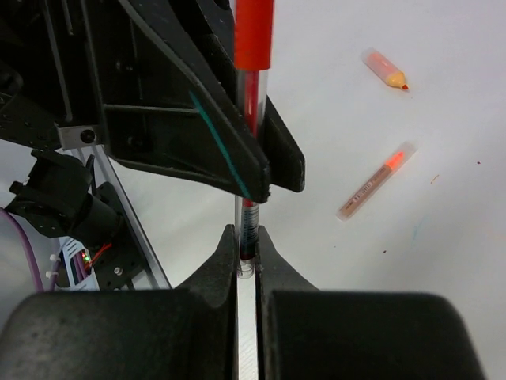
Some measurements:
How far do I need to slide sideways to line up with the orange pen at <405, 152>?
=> Approximately 0.180 metres right.
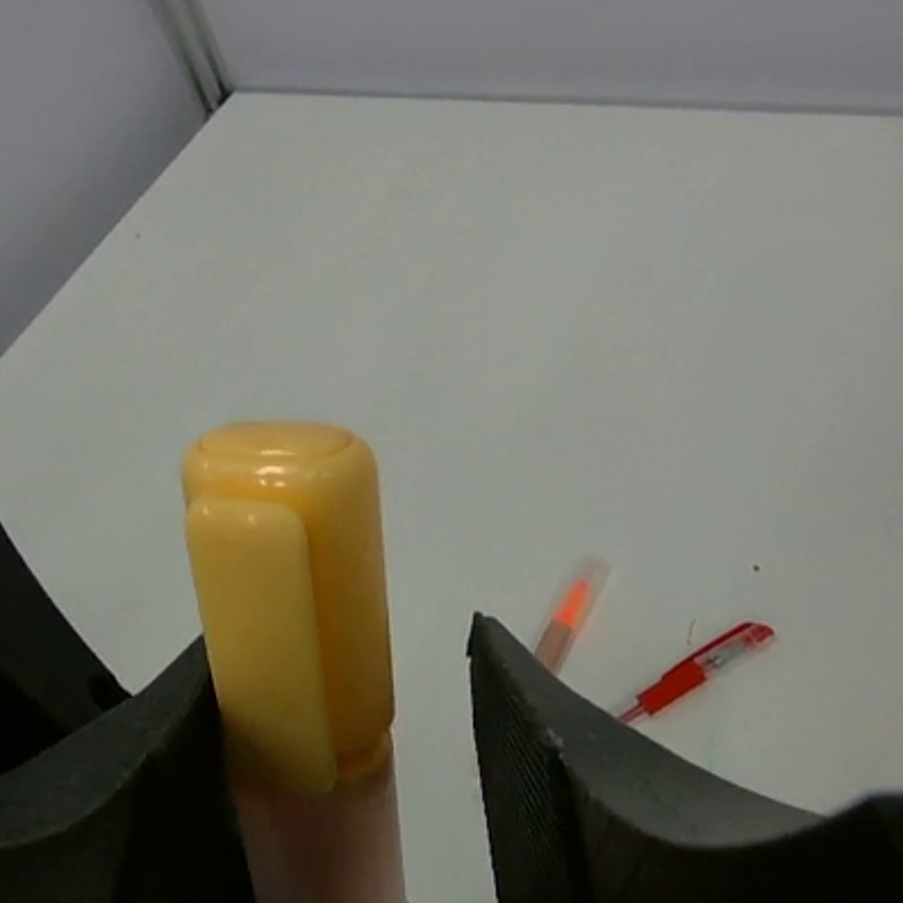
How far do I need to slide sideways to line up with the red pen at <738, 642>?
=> Approximately 0.165 metres right.
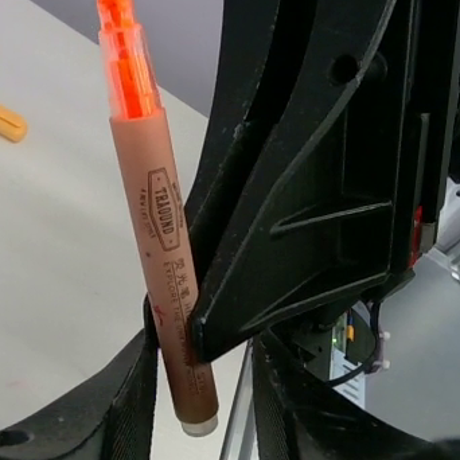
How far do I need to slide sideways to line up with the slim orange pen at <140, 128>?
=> Approximately 0.011 metres left.
